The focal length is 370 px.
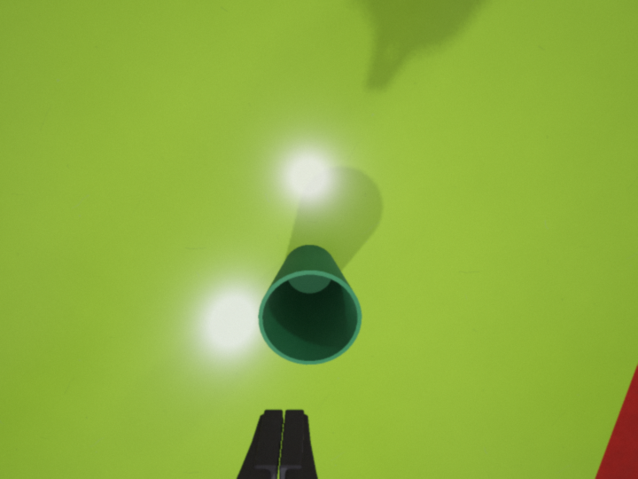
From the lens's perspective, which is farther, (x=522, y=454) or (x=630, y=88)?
(x=522, y=454)

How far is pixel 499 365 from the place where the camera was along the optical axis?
38.3 cm

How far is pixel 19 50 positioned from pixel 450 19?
346 mm

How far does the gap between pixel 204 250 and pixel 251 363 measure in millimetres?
126

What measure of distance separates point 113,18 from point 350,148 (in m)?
0.21

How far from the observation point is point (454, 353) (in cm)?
37.7

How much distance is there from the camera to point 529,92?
0.31m

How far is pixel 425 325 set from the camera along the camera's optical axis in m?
0.37

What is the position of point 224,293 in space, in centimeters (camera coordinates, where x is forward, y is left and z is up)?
(35.2, 9.1, -5.1)

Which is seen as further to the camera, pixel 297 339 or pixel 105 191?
pixel 105 191

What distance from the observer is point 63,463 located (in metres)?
0.40

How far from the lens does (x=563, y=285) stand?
36.1cm

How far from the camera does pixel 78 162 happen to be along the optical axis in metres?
0.32

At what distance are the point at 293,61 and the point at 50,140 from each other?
0.711ft

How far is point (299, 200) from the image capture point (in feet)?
1.09

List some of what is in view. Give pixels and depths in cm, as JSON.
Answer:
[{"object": "cup", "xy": [309, 309], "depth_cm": 32.5}]

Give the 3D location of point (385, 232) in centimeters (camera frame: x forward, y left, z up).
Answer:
(34.1, -6.2, 0.6)
